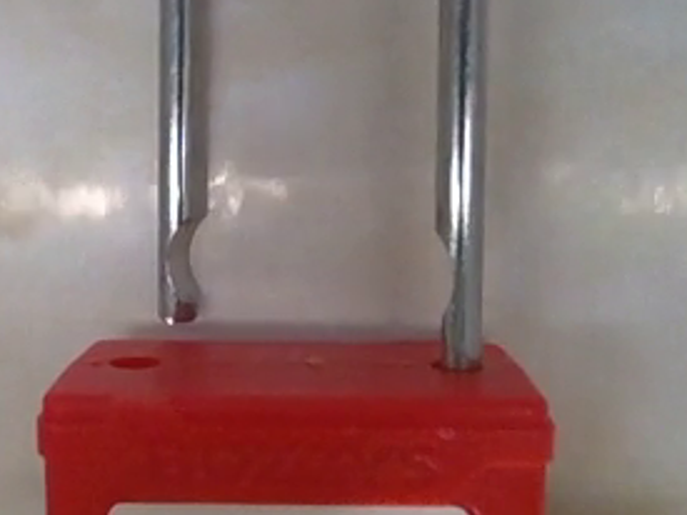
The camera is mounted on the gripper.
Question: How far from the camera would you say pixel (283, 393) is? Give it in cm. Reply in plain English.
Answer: Pixel (283, 393) has a depth from the camera of 7.5 centimetres.

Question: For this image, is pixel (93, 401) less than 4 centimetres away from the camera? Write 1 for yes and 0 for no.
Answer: 0

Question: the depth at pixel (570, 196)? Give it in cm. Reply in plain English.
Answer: Pixel (570, 196) sits 9.2 centimetres from the camera.

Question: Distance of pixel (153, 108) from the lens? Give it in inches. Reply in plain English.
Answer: From the viewpoint of this photo, pixel (153, 108) is 3.6 inches away.

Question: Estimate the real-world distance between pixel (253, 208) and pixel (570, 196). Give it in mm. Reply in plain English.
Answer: The straight-line distance between pixel (253, 208) and pixel (570, 196) is 29 millimetres.

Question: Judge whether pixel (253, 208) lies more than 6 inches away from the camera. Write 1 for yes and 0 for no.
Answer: 0

